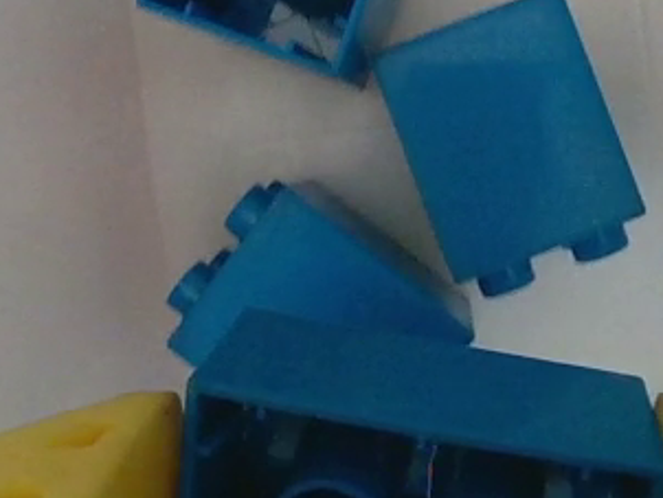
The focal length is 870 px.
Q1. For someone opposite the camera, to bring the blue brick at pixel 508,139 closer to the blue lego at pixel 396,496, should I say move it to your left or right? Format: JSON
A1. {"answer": "right"}

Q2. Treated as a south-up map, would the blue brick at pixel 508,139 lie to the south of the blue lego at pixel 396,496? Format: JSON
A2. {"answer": "yes"}

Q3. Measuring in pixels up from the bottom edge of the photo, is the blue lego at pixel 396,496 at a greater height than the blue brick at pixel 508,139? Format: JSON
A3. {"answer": "no"}

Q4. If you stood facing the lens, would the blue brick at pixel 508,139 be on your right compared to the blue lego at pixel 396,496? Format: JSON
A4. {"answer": "no"}

